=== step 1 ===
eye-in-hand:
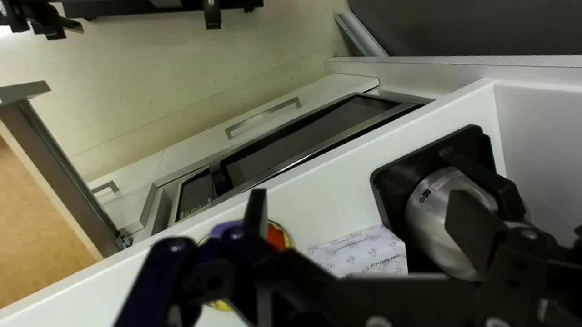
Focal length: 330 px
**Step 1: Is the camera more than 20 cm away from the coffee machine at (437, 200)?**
Yes.

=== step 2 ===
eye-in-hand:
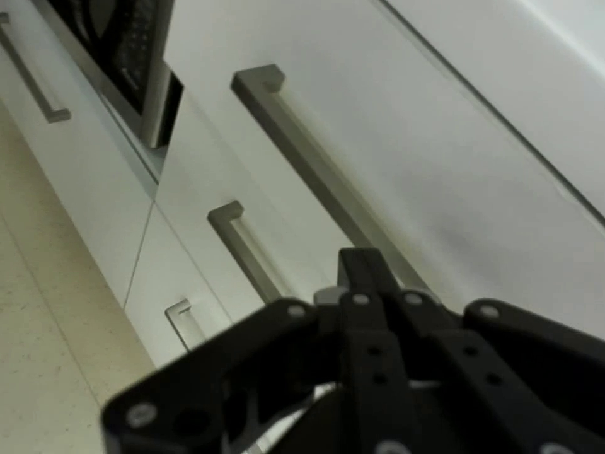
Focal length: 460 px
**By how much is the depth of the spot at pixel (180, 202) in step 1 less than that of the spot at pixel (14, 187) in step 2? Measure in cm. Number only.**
26.6

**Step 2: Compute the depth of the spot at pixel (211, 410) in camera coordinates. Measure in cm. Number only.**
8.7

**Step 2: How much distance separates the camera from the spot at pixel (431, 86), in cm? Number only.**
23.5

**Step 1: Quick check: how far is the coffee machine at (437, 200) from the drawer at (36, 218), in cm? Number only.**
69.1

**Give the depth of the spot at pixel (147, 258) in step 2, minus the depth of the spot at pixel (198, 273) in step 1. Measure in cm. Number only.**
58.7

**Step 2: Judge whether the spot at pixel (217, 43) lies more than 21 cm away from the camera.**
Yes.

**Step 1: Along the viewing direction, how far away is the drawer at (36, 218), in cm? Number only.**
59.2

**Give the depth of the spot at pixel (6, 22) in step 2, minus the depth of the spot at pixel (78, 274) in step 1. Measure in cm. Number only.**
29.5

